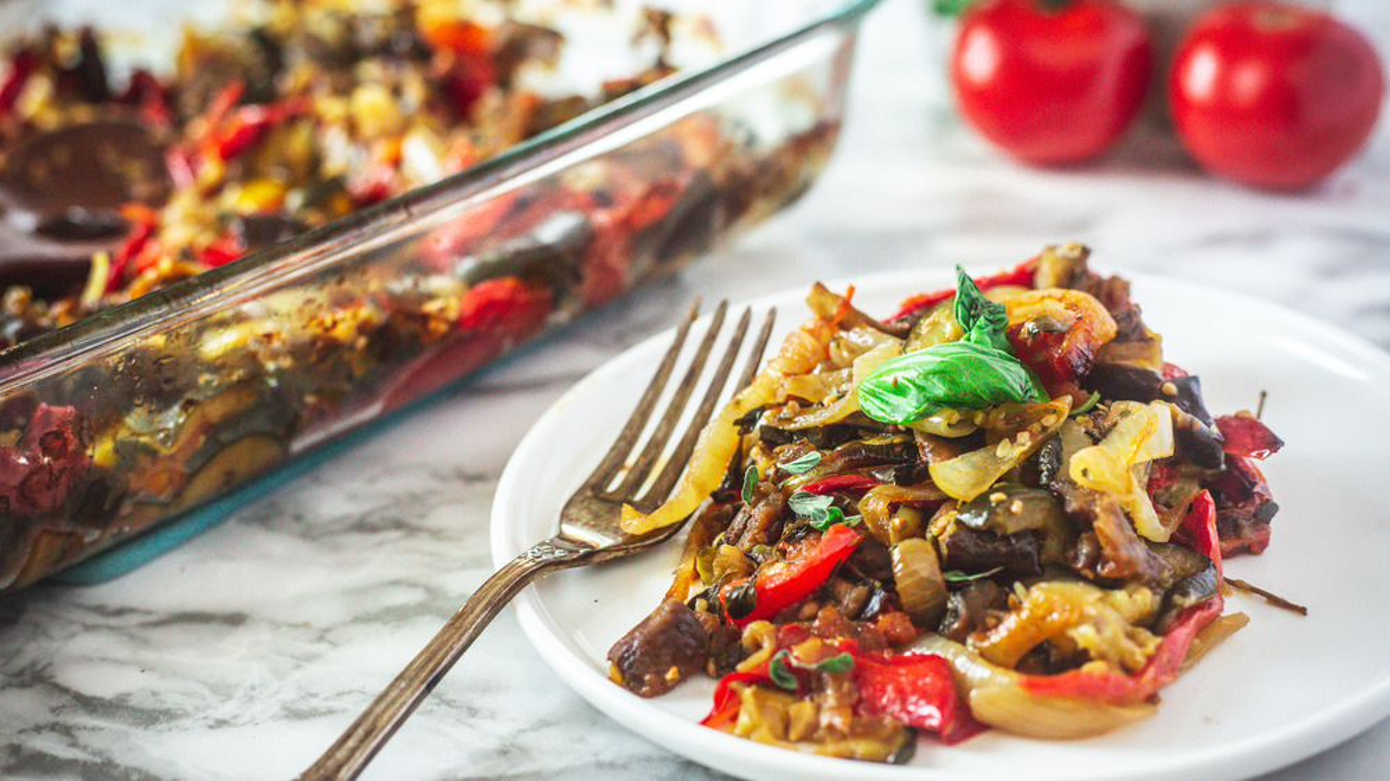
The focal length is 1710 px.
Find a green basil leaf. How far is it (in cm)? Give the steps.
Pixel: (954, 367)
Endpoints: (862, 409), (1008, 342)
Apparent size = √((1008 − 862)² + (409 − 342)²) = 161 px
True size ≈ 3.1 cm
Distance = focal length × true size ÷ apparent size = 1710 × 3.1 ÷ 161 = 32.9 cm
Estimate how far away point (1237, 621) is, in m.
0.323
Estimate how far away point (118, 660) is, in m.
0.365
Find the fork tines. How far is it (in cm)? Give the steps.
Pixel: (674, 412)
Endpoints: (619, 495), (747, 309)
Apparent size = √((747 − 619)² + (495 − 309)²) = 226 px
True size ≈ 5.2 cm
Distance = focal length × true size ÷ apparent size = 1710 × 5.2 ÷ 226 = 39.3 cm
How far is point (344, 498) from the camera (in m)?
0.420
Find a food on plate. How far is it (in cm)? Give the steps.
Pixel: (954, 523)
Endpoints: (615, 645), (1260, 423)
Apparent size = √((1260 − 615)² + (645 − 423)²) = 682 px
True size ≈ 13.2 cm
Distance = focal length × true size ÷ apparent size = 1710 × 13.2 ÷ 682 = 33.1 cm
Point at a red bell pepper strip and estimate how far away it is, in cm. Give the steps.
Pixel: (1139, 680)
Endpoints: (1034, 694), (1223, 606)
Apparent size = √((1223 − 1034)² + (694 − 606)²) = 208 px
True size ≈ 3.7 cm
Distance = focal length × true size ÷ apparent size = 1710 × 3.7 ÷ 208 = 30.4 cm
